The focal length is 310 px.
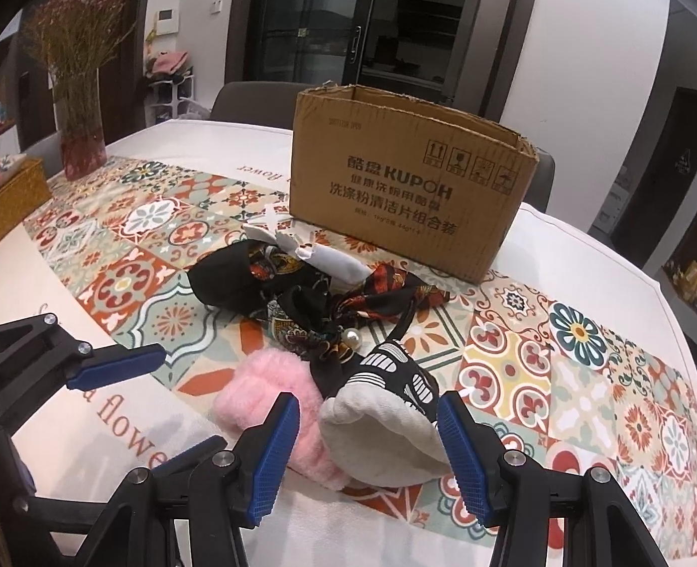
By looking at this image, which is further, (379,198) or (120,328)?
(379,198)

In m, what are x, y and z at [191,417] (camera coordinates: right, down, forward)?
(-0.106, 0.086, 0.173)

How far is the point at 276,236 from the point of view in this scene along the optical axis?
0.724 ft

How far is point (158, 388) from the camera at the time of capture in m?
0.183

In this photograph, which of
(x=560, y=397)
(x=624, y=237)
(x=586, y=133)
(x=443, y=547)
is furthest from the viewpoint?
(x=624, y=237)

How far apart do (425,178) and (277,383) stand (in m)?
0.208

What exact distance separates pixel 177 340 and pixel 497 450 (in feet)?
0.755

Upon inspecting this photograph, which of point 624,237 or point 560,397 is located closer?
point 560,397

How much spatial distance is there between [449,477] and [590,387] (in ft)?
0.603

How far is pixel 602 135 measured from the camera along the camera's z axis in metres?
0.858

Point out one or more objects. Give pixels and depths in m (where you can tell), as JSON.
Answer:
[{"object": "dark scarf", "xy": [283, 292]}, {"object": "box", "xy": [413, 176], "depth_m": 0.263}, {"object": "sock", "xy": [387, 422], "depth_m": 0.107}, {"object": "table", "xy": [593, 259], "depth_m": 0.422}, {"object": "vase", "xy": [80, 125]}, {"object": "white cloth", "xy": [323, 257], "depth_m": 0.209}]

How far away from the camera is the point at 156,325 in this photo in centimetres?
22.3

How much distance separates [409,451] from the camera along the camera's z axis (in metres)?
0.128

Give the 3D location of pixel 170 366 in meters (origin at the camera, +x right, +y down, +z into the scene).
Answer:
(-0.134, 0.058, 0.198)

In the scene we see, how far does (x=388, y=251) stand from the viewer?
1.083ft

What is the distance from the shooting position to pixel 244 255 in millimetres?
218

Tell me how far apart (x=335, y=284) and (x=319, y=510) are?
0.159 metres

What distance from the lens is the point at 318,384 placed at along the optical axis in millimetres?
152
